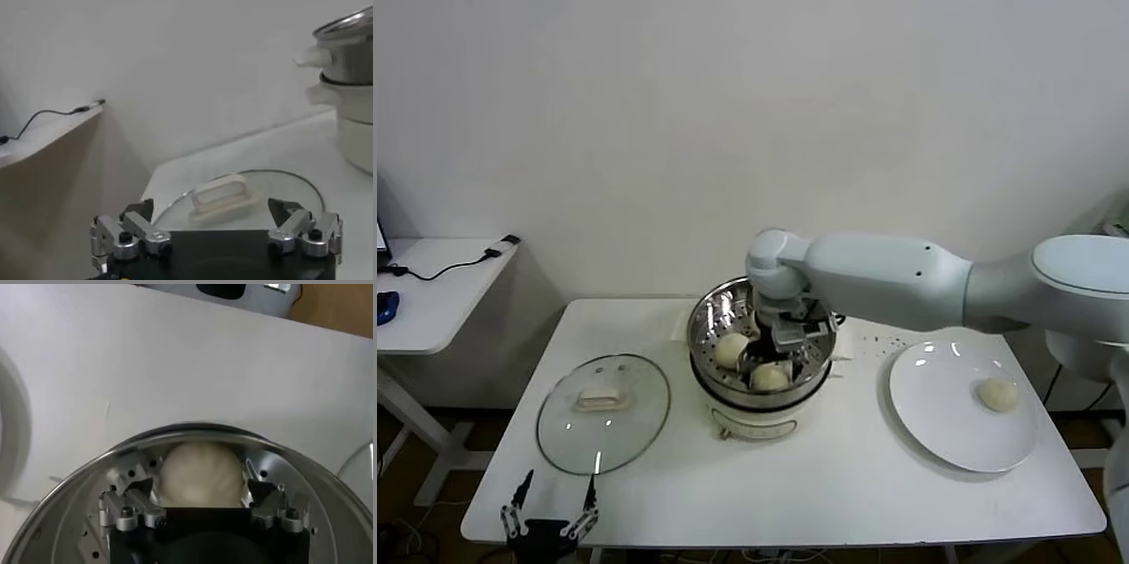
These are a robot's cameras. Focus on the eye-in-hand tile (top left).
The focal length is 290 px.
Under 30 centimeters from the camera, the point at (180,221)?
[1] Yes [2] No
[2] No

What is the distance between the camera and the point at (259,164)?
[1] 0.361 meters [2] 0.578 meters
[2] 0.578 meters

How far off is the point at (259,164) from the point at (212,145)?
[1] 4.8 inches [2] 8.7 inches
[2] 8.7 inches

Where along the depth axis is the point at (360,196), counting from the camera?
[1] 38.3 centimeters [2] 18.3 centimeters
[1] 38.3 centimeters

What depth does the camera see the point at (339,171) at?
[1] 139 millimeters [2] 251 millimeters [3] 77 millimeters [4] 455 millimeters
[4] 455 millimeters

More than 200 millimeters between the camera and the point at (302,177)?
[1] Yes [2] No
[1] Yes

